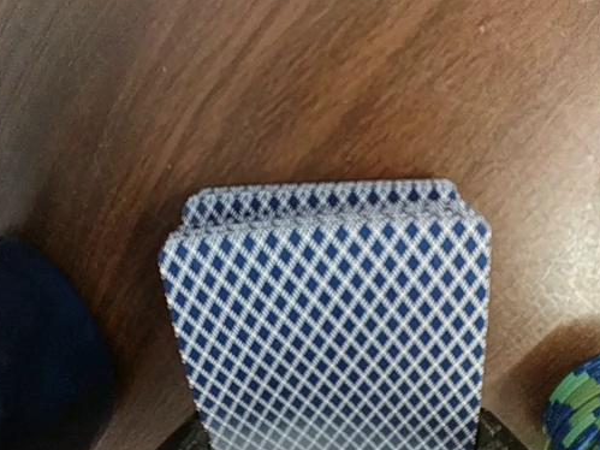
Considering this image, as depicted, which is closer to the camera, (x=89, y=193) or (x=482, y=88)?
(x=482, y=88)

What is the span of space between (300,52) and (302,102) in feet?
0.039

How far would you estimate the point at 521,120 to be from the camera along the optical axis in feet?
0.266

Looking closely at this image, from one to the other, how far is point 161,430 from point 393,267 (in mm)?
107

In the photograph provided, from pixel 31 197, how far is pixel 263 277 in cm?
9.2

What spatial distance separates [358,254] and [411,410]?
0.037m

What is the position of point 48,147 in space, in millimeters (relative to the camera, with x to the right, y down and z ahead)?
(-78, -23, 107)

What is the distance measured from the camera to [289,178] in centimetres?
9.5

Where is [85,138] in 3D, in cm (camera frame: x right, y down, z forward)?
(-6.2, -2.4, 10.4)

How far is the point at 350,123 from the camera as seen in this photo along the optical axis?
3.52 inches

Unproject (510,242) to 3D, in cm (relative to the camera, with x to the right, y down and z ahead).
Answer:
(5.0, 0.4, 8.8)

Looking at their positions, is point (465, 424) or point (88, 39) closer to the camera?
point (465, 424)

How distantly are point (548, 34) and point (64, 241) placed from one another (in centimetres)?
14.6

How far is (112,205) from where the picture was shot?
0.350 ft

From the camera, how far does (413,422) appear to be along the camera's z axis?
7.7cm

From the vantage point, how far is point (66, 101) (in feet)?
0.336

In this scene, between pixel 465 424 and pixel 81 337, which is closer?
pixel 465 424

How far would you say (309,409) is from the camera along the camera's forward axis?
7.8 cm

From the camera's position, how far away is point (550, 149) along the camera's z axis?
3.19 inches

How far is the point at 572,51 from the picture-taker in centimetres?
7.4

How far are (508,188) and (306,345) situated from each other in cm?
5.8
